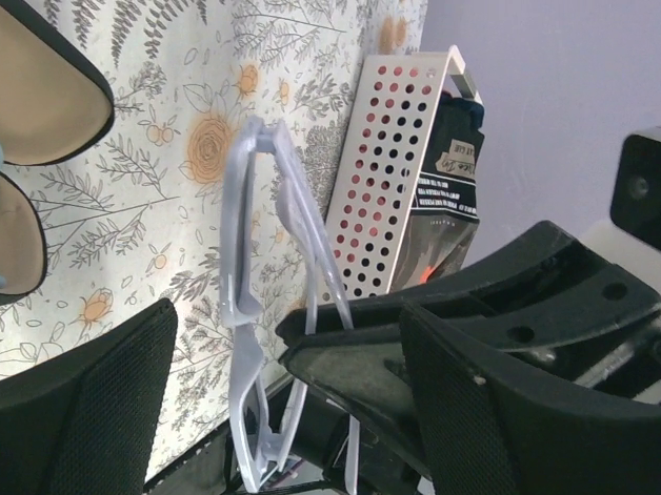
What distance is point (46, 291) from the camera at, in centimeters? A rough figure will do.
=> Its depth is about 21 centimeters.
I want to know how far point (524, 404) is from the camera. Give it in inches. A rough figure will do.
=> 3 inches from the camera.
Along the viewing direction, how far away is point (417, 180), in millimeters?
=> Maybe 413 millimeters.
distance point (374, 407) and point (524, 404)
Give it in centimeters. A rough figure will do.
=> 10 centimeters or so.
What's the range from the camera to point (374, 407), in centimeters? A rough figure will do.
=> About 17 centimeters from the camera.
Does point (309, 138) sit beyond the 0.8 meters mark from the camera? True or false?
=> false
